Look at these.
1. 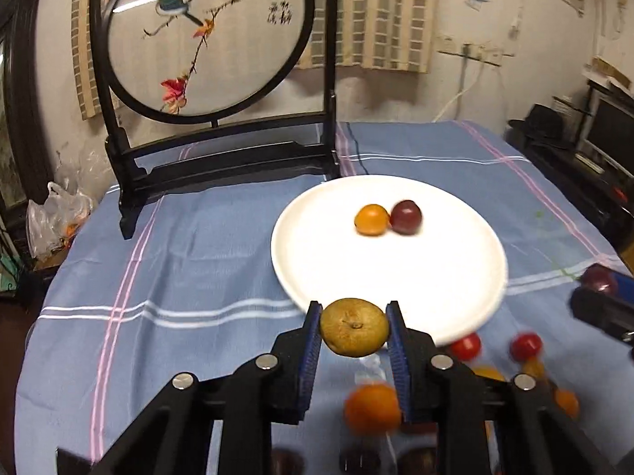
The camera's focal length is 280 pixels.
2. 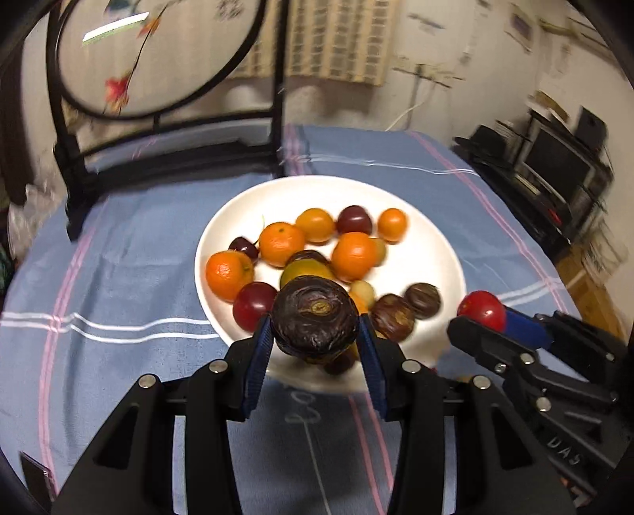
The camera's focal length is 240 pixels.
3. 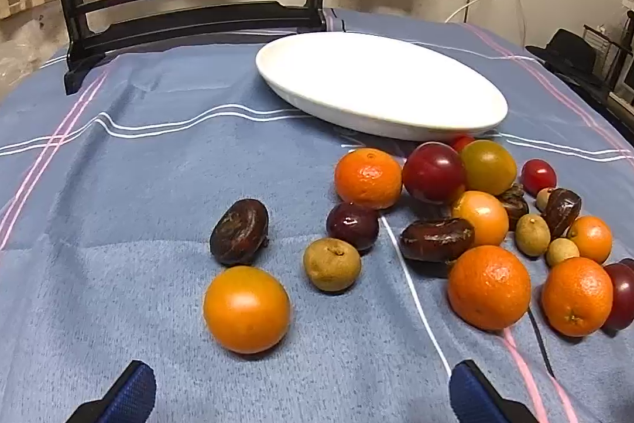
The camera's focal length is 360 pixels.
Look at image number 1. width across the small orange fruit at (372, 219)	4.1 cm.
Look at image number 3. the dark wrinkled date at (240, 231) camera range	17.9 cm.
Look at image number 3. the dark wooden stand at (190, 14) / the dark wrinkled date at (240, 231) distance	40.5 cm.
